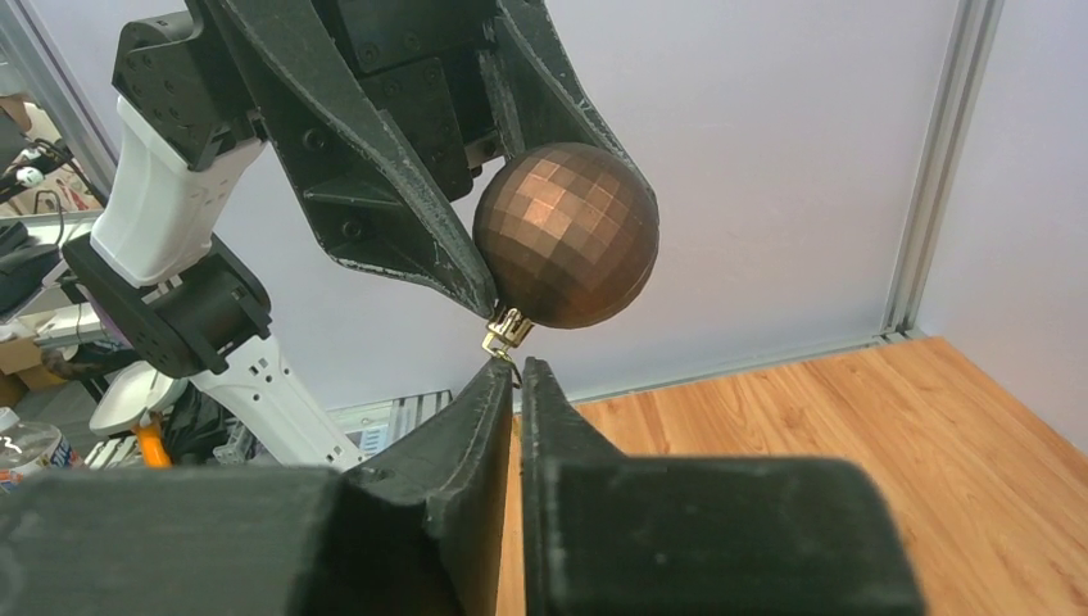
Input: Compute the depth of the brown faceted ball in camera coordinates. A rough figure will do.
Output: around 5 in
